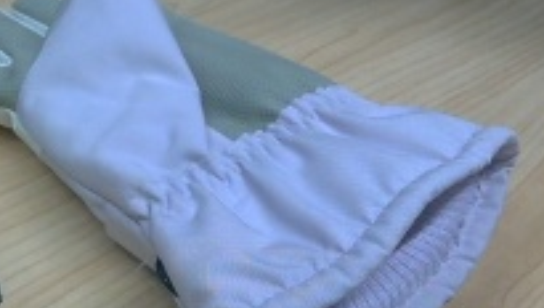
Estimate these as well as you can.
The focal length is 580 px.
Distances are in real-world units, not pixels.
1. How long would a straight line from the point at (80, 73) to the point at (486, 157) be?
12.9 centimeters
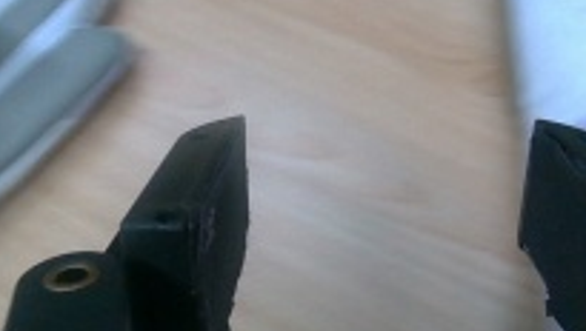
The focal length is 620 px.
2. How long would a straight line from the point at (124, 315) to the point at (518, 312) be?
16.7 centimeters
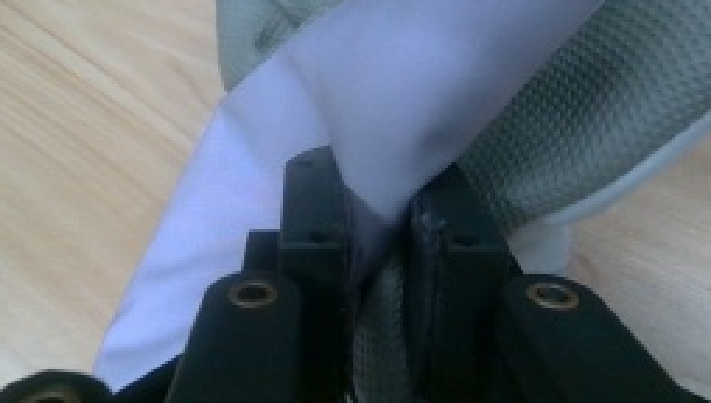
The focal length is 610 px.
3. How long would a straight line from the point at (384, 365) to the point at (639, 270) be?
9.3 centimeters
